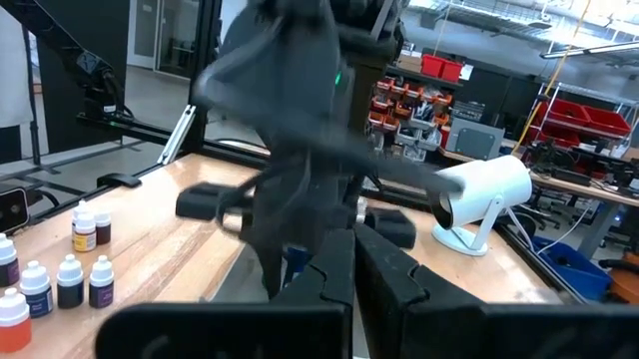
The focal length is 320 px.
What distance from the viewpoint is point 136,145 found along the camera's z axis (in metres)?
3.148

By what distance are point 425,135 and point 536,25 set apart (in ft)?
9.397

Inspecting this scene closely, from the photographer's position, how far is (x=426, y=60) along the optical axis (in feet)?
6.880

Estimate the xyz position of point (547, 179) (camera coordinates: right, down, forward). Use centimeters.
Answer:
(153.9, -1.0, 219.1)

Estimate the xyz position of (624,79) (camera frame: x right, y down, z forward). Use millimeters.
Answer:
(3477, -1173, 3699)

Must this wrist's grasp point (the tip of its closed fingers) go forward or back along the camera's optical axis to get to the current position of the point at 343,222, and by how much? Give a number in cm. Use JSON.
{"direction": "forward", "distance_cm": 8.8}

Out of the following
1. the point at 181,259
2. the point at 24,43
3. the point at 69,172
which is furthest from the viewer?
the point at 69,172

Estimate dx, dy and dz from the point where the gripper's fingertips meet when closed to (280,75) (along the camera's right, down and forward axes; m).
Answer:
(-0.030, -0.070, 0.047)

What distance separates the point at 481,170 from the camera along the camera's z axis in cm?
55.7

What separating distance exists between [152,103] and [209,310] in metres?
4.187

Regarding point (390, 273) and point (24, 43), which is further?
point (24, 43)

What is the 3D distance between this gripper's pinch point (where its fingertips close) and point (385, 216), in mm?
142

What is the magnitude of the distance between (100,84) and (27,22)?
16.2 centimetres

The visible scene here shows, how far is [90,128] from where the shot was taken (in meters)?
0.765

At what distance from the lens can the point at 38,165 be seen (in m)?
2.304

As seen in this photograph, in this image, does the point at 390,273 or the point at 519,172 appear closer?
the point at 390,273

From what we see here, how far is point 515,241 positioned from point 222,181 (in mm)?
595

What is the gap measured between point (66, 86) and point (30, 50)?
0.934 ft

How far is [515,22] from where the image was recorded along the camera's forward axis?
3.844 m

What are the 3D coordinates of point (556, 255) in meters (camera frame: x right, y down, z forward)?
(1.728, 0.546, 2.363)

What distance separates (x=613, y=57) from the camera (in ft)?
12.061

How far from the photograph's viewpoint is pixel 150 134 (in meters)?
0.758

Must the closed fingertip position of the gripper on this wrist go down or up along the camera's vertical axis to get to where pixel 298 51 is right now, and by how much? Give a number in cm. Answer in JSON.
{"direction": "up", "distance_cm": 8.1}

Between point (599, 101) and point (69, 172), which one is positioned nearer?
point (69, 172)

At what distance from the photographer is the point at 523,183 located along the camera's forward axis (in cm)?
54.5

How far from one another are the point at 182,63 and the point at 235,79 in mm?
4934

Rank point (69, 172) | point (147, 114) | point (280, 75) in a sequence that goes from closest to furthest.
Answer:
point (280, 75) → point (69, 172) → point (147, 114)
